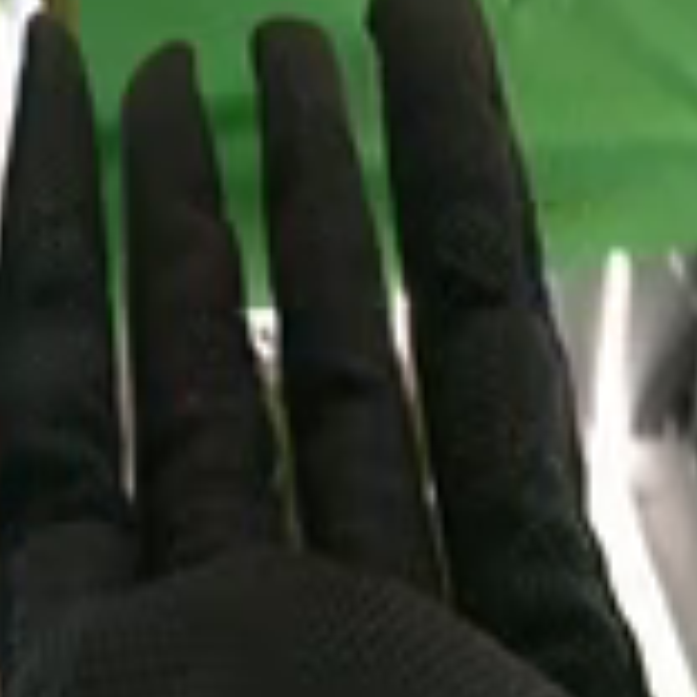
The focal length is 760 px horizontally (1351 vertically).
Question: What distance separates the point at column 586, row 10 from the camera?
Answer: about 1.45 metres

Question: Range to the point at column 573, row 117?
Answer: about 1.50 metres

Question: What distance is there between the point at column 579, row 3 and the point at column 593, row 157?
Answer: about 0.18 metres

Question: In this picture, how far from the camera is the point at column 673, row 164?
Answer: about 1.56 metres

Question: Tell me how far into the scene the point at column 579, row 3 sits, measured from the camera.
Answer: about 1.44 metres

